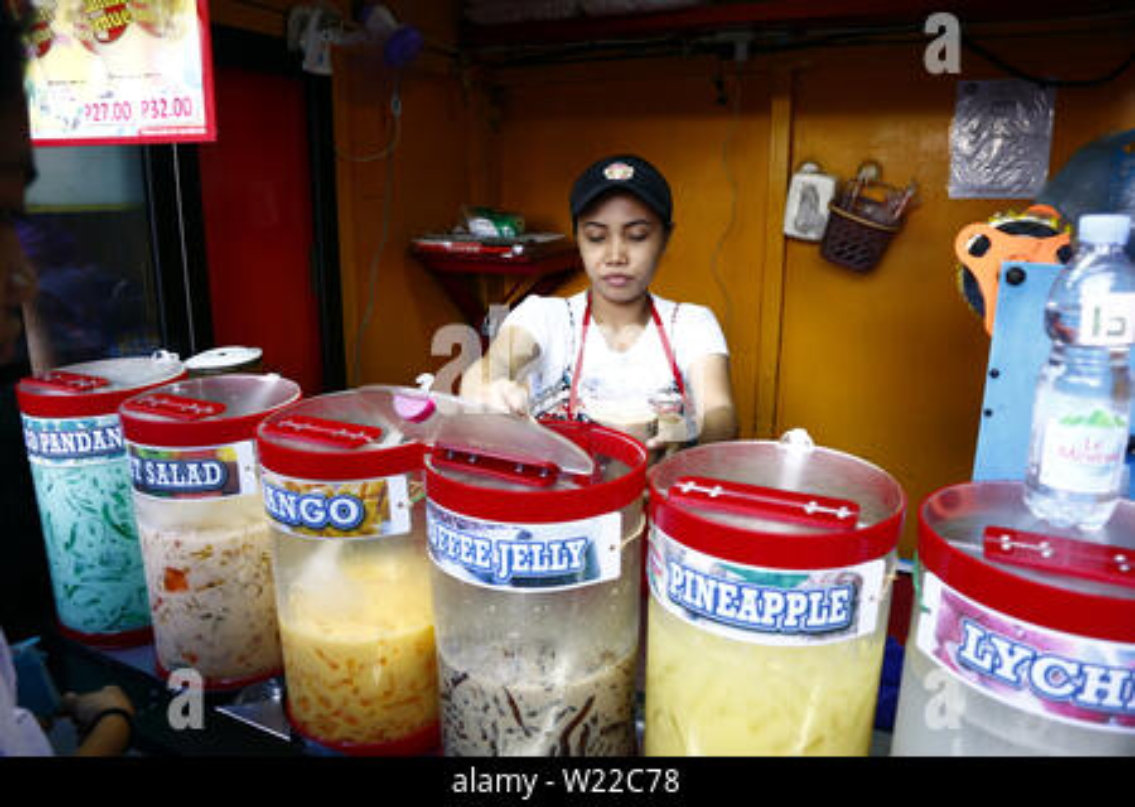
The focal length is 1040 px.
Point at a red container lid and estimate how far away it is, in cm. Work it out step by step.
Location: (778, 505)
Edges: (651, 493), (901, 515)
Size in the image = √((901 - 651)² + (515 - 493)²) = 251 px
Real size ≈ 24.7 cm
Distance = focal length · real size / size in the image = 1040 · 24.7 / 251 = 102.3 cm
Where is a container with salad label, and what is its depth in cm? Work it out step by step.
Location: (205, 523)
Edges: (195, 379), (218, 687)
Size in the image = √((218 - 195)² + (687 - 379)²) = 309 px
Real size ≈ 40.2 cm
Distance = focal length · real size / size in the image = 1040 · 40.2 / 309 = 135.3 cm
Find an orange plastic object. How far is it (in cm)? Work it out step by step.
Location: (1007, 250)
Edges: (974, 273), (1058, 215)
Size in the image = √((1058 - 974)² + (273 - 215)²) = 102 px
Real size ≈ 14.3 cm
Distance = focal length · real size / size in the image = 1040 · 14.3 / 102 = 145.8 cm
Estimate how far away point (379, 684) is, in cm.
123.1
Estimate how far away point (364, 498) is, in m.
1.171
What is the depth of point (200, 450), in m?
1.290
